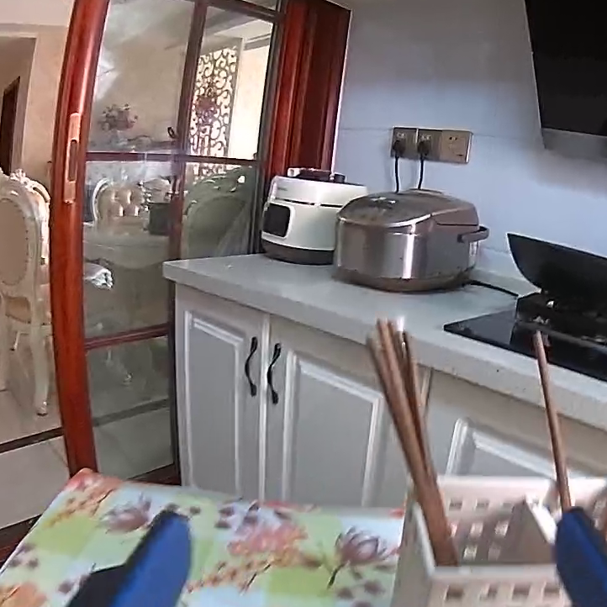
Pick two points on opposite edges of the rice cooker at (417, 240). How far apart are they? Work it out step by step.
Real span ≈ 31.7 cm
Endpoints: (336, 234), (477, 246)
Apparent span = √((477 − 336)² + (246 − 234)²) = 142 px
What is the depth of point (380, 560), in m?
0.436
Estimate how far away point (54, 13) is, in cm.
304.4
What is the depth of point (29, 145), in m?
3.508
